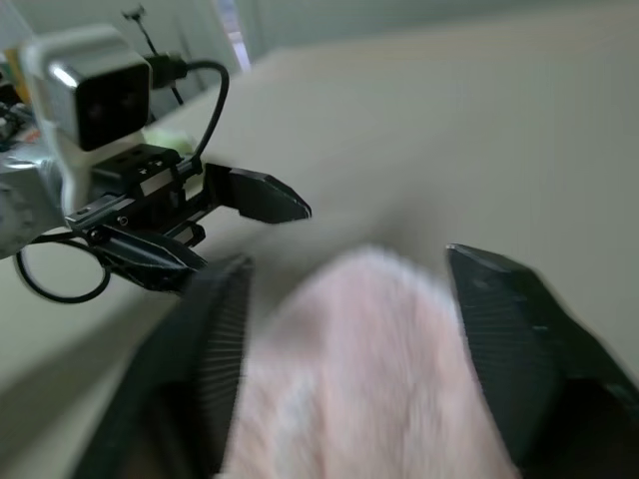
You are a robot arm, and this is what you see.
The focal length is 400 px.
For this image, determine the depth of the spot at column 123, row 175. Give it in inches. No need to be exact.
That's 8 in.
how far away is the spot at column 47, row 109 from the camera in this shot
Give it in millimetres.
Looks like 176 mm.
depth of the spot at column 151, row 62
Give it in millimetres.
Close to 203 mm.
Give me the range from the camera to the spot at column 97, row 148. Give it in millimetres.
192 mm or so.
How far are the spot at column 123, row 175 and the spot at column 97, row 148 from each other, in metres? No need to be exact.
It's about 0.02 m.
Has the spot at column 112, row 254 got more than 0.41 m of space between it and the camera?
No.
